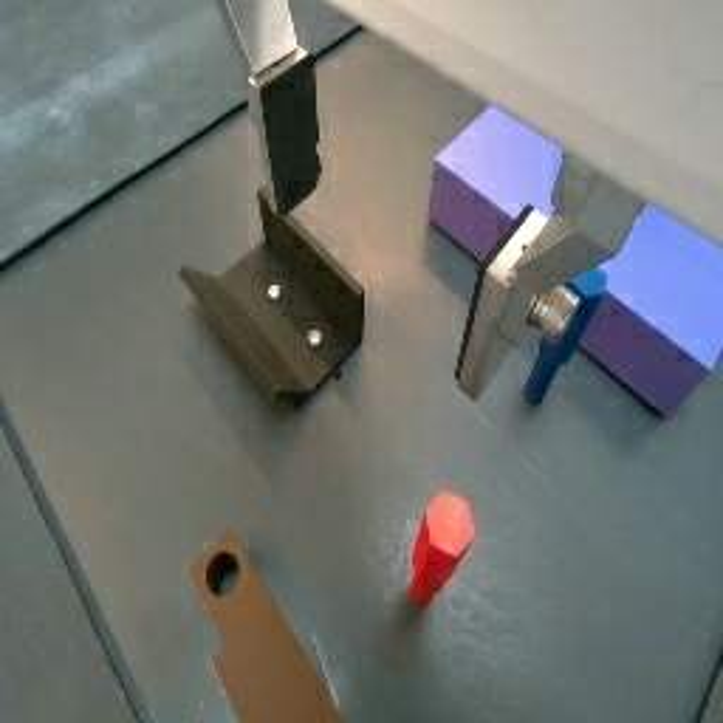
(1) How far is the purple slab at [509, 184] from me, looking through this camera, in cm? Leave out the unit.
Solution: 35.9
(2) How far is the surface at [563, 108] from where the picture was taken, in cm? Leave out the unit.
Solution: 6.6
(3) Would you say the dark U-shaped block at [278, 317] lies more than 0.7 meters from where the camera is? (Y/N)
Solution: N
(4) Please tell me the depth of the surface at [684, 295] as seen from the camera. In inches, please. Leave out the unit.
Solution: 12.1
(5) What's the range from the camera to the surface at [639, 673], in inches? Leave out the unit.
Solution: 10.1
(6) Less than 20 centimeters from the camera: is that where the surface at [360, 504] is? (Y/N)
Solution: N
